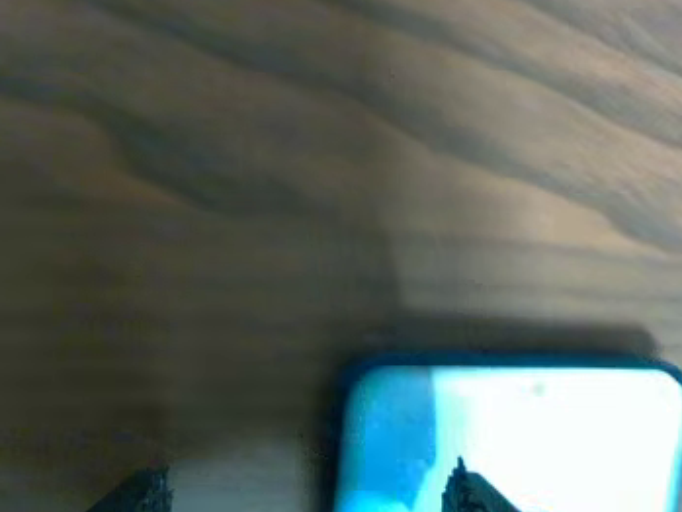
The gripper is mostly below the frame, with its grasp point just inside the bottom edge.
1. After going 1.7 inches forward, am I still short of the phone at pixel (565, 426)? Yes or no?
no
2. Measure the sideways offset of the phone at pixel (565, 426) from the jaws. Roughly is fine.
right: 2 inches
